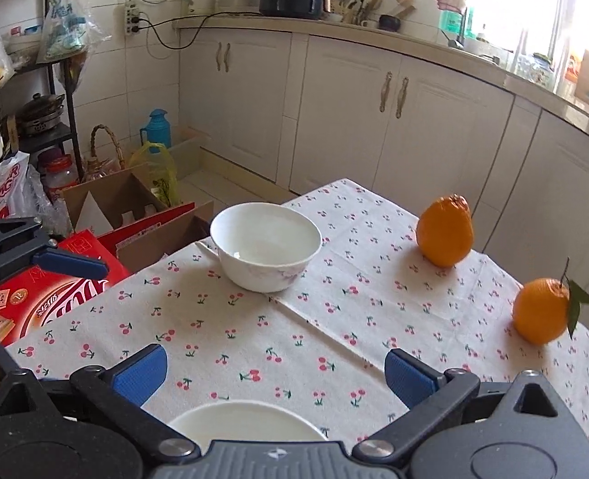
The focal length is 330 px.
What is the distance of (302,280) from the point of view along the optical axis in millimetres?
368

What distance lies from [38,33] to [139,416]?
1.399 meters

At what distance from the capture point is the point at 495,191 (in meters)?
0.904

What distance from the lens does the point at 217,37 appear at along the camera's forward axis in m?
1.367

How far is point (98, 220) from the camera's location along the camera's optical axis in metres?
0.804

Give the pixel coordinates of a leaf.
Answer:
(574, 308)

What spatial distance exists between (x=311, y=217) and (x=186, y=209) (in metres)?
0.475

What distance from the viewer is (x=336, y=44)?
3.436 ft

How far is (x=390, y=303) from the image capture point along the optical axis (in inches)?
14.16

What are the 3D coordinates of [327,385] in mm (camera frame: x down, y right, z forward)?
(123, 29, 269)

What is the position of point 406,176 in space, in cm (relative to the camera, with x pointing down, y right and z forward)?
(-21.7, 38.0, 110.0)

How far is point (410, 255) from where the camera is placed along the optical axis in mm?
437

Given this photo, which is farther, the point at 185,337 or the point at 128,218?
the point at 128,218

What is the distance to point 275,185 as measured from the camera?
1.531m

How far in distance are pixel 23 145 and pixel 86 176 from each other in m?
0.332

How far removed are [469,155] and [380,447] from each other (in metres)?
1.059

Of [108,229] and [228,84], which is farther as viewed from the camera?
[228,84]

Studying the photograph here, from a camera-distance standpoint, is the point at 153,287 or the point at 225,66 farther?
the point at 225,66
